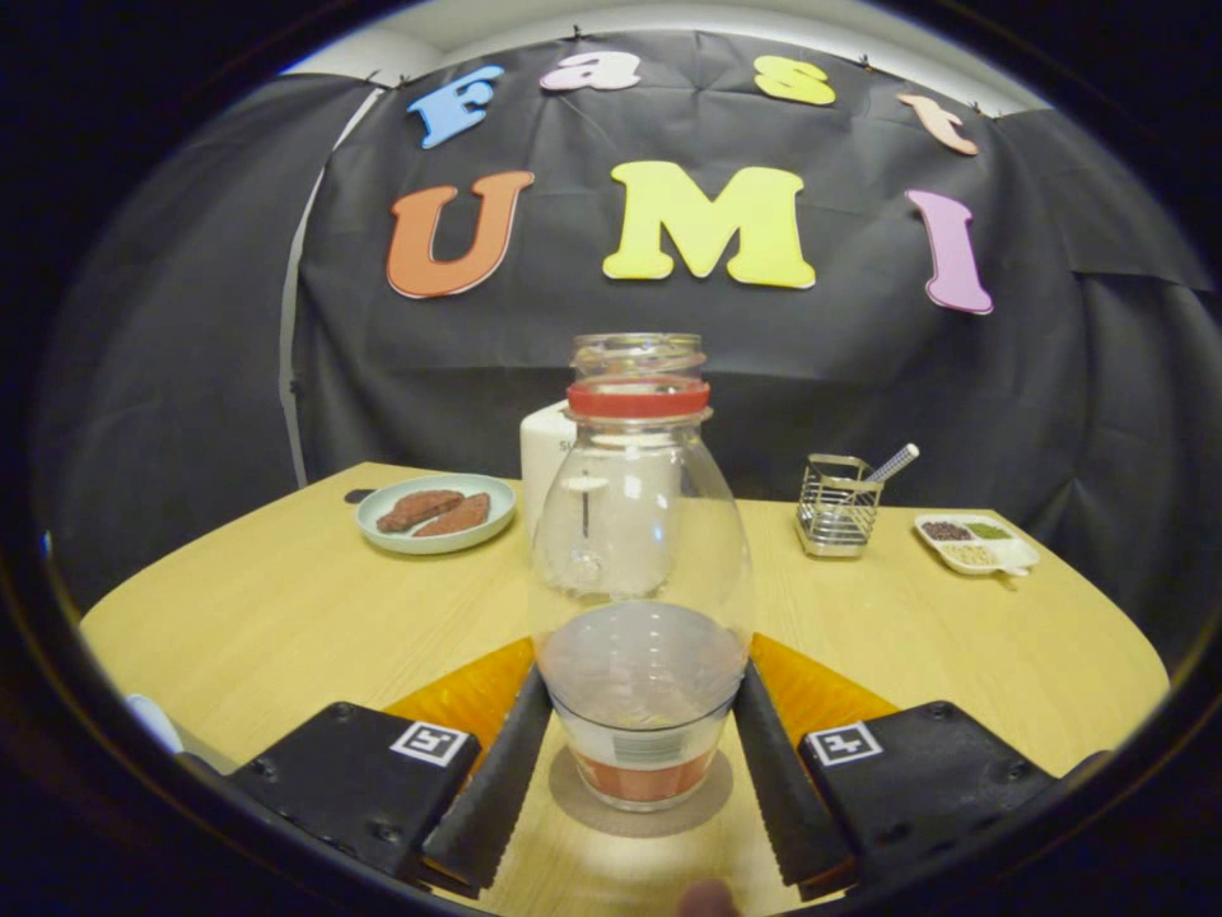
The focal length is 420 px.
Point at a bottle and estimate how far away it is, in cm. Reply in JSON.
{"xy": [638, 552], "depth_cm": 8.9}
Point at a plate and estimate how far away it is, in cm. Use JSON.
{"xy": [401, 543], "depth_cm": 37.4}
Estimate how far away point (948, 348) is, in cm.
53.2
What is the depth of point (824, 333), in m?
0.56
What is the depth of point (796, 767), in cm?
6.3
